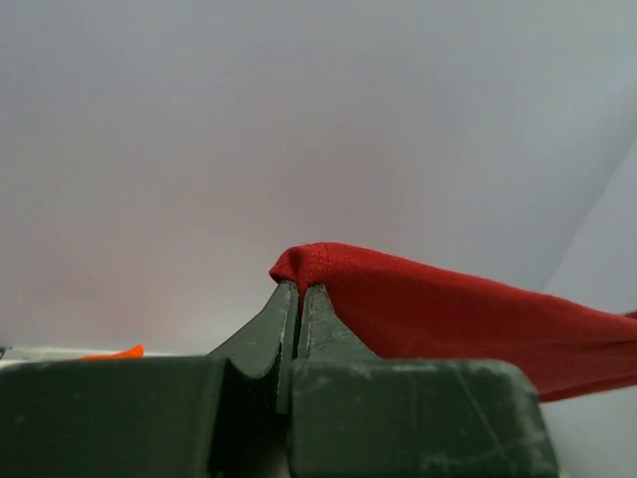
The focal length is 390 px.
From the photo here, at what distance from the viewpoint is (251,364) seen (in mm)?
71

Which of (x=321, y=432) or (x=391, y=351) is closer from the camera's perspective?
(x=321, y=432)

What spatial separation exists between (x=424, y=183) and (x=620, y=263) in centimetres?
47.1

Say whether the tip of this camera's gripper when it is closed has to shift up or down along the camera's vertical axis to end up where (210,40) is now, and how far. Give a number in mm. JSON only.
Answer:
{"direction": "up", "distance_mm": 300}

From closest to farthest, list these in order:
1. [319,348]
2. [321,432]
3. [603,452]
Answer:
1. [321,432]
2. [319,348]
3. [603,452]

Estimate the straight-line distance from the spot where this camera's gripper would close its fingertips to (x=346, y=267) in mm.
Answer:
18

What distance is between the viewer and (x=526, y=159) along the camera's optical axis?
0.786m

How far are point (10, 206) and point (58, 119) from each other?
0.163 meters

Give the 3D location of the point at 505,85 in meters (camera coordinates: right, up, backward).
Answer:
(0.328, 0.284, -0.689)

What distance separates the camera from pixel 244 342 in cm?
8.7

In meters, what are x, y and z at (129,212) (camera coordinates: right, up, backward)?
(-0.316, 0.053, -0.639)

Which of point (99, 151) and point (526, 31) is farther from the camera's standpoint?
point (526, 31)

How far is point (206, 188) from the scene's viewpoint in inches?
25.56

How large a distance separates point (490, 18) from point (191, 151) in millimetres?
524

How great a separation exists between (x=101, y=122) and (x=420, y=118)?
50.9 cm

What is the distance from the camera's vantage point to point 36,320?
27.45 inches

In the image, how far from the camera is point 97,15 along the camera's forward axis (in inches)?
19.35

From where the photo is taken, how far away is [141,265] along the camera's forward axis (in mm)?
693

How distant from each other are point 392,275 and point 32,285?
72.7cm

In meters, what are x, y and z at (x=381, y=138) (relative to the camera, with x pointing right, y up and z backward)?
(0.106, 0.185, -0.681)

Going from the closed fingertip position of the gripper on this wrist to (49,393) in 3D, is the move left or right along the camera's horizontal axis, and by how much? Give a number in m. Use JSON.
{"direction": "left", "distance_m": 0.017}

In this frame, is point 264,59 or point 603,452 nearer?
point 264,59

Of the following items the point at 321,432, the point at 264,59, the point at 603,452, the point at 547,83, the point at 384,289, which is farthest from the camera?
the point at 603,452

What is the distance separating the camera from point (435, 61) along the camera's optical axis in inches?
24.93

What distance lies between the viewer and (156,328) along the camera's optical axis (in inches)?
30.52

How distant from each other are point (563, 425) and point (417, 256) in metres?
0.535

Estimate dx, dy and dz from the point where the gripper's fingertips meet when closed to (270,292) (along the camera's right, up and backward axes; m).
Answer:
(-0.098, -0.081, -0.647)
